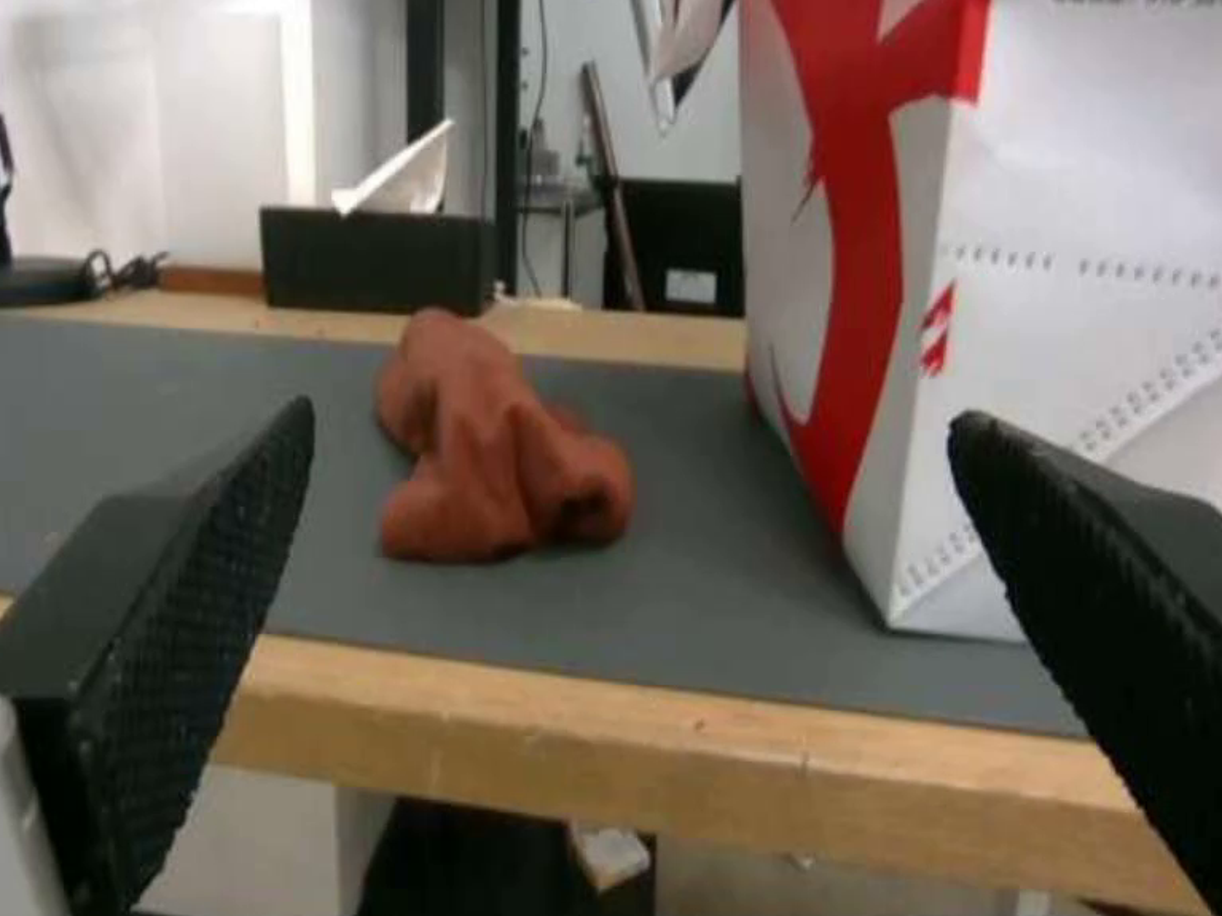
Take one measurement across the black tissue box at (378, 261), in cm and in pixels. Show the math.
Real size: about 24.1 cm
Edge pixels: (263, 256), (493, 266)
Apparent size = sqrt((493 - 263)^2 + (266 - 256)^2) = 230 px
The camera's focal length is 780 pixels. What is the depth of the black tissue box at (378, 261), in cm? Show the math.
Distance from the camera = focal length * real size / apparent size = 780 * 24.1 / 230 = 81.7 cm
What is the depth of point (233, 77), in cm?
89.3
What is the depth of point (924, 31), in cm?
26.0
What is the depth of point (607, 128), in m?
2.76
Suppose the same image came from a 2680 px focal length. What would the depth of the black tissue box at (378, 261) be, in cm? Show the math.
Distance from the camera = focal length * real size / apparent size = 2680 * 24.1 / 230 = 280.8 cm
